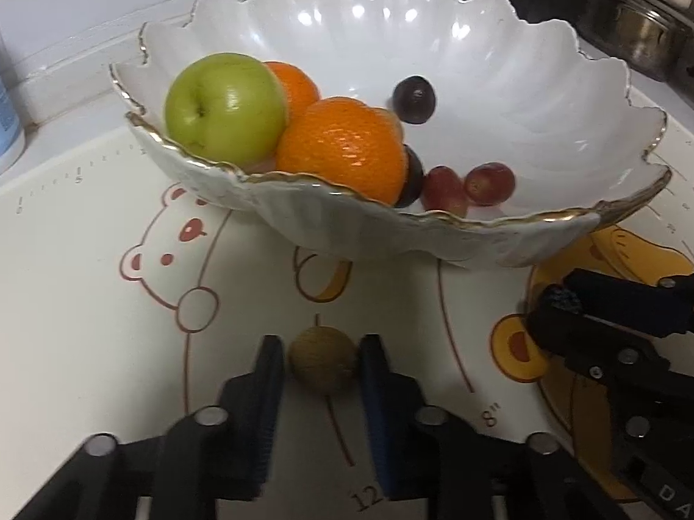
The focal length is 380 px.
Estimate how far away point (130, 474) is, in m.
0.065
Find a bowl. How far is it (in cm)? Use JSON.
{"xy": [447, 240], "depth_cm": 9.3}
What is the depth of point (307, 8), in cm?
24.4
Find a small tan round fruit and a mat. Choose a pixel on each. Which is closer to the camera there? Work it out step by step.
Small tan round fruit: pixel (323, 360), depth ≈ 11.1 cm
Mat: pixel (69, 325), depth ≈ 13.6 cm
Compare the depths: 11.1 < 13.6
Answer: small tan round fruit
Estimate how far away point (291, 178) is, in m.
0.079
